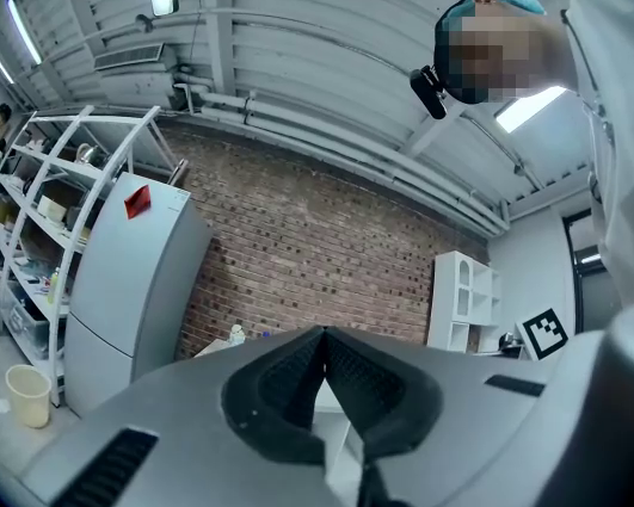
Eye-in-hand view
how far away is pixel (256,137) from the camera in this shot Approximately 1558 mm
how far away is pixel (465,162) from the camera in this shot Approximately 1533 mm
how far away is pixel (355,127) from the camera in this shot Approximately 1564 mm
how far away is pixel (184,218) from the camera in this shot Approximately 787 mm
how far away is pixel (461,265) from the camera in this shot Approximately 1483 mm
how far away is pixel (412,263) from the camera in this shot Approximately 1688 mm
